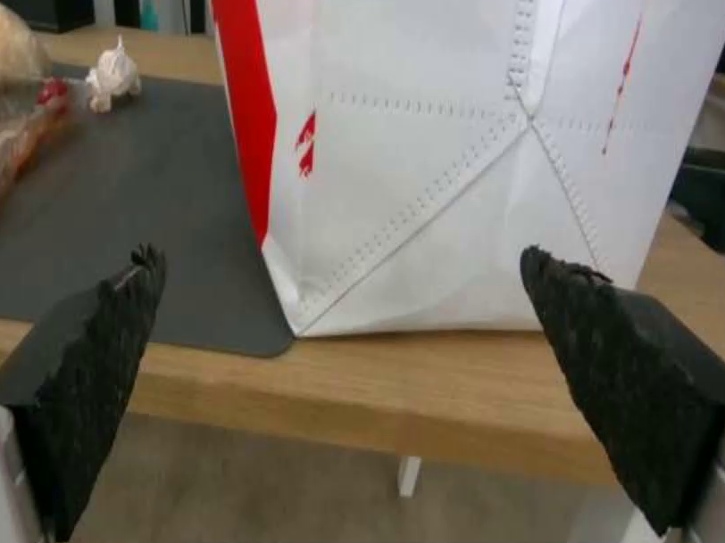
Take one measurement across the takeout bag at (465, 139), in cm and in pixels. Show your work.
True span: about 23.0 cm
Edge pixels: (236, 139), (687, 139)
Span in the image = 687 - 236 = 451 px
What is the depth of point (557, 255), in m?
0.221
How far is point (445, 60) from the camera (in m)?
0.191
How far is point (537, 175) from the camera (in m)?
0.206
